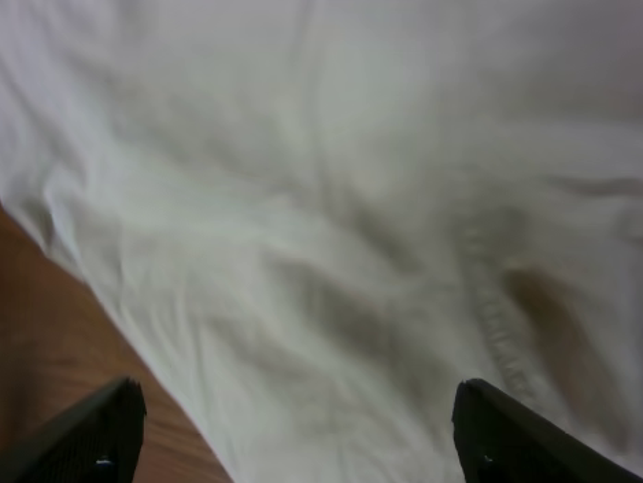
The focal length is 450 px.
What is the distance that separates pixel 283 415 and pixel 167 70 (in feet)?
0.670

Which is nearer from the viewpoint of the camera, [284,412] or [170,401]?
[284,412]

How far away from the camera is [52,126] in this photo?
0.886 ft

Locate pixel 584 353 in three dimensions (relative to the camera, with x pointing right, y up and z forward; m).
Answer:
(0.108, -0.046, 0.189)

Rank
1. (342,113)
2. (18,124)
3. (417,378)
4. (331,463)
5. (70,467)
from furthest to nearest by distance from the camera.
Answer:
(18,124)
(331,463)
(417,378)
(342,113)
(70,467)

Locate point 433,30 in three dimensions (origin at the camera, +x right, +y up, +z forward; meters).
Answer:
(0.044, 0.082, 0.175)

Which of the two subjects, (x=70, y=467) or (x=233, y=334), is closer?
(x=70, y=467)

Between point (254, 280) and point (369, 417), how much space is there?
96 millimetres

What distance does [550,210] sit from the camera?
7.01 inches

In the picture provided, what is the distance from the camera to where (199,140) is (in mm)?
231

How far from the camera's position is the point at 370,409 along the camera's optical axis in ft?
0.782

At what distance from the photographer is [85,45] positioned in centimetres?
24.2

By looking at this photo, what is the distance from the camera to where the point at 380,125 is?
0.193 metres

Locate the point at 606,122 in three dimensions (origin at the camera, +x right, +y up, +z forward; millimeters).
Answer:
(101, 42, 163)

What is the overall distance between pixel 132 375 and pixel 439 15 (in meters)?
0.292

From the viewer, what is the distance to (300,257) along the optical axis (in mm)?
228

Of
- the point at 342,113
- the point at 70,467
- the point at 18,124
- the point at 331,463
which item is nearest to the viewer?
the point at 70,467

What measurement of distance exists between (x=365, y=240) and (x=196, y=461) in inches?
8.46

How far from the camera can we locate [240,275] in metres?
0.246

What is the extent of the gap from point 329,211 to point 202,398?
16.2 cm

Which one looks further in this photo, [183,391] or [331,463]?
[183,391]

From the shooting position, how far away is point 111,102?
0.809 feet

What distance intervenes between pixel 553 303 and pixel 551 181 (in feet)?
0.167
